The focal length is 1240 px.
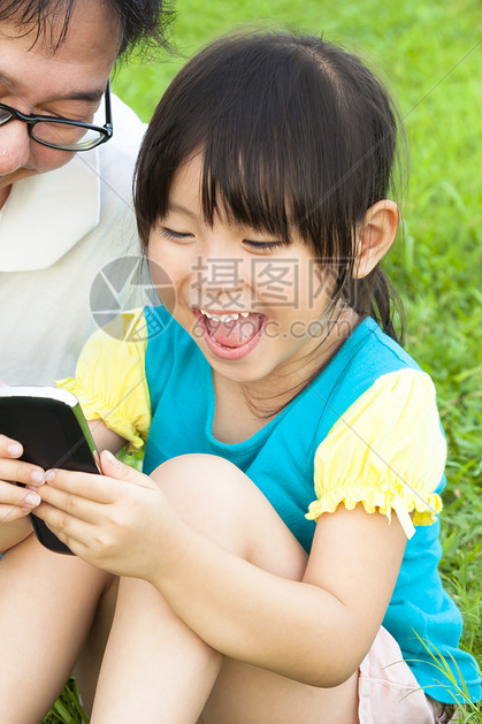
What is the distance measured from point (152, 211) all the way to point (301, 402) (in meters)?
0.30

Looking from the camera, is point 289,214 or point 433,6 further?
point 433,6

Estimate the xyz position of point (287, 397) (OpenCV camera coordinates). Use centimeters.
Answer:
(6, 4, 159)

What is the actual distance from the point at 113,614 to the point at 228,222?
1.66 feet

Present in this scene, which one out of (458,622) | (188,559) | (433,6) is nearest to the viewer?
(188,559)

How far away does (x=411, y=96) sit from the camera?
4110 millimetres

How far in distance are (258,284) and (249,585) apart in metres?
0.33

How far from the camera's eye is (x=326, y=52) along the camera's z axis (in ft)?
4.77

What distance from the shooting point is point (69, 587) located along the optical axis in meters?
1.49

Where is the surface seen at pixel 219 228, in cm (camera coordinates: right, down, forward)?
(-2, -15, 141)

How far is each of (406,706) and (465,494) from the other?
73cm

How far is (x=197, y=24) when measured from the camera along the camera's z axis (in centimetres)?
496

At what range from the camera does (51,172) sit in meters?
1.69

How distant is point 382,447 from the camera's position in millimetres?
1448

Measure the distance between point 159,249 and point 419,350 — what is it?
1.32m

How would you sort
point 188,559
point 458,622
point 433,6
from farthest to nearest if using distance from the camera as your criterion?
point 433,6, point 458,622, point 188,559

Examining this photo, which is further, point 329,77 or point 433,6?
point 433,6

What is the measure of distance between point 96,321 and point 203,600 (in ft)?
1.82

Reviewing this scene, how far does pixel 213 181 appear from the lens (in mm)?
1388

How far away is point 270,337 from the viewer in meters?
1.43

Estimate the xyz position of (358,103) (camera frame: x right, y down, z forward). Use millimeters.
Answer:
(137, -302, 1441)

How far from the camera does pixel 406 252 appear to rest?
9.91 ft
